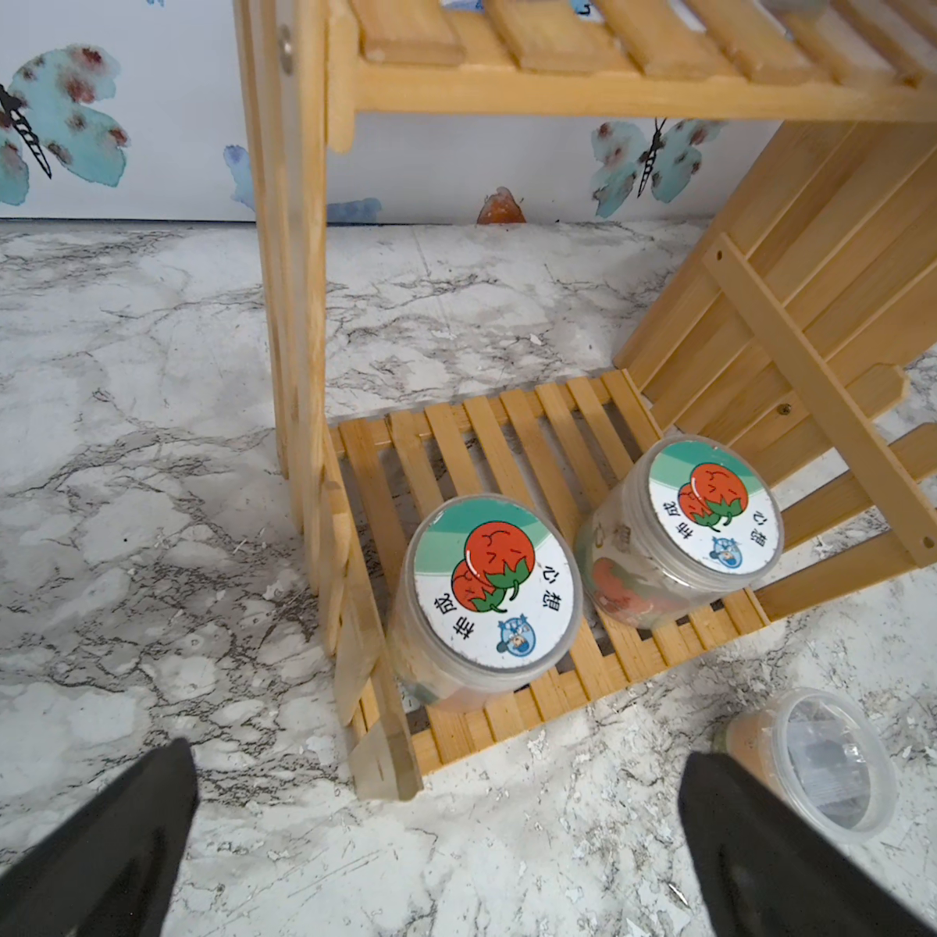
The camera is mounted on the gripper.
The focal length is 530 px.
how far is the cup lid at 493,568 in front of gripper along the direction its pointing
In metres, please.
about 0.132 metres
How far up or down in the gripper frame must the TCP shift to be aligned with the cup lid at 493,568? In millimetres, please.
down 53 millimetres
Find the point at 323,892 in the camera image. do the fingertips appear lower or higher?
higher
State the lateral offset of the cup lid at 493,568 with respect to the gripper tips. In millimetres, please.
right 26 millimetres
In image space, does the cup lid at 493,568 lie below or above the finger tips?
above
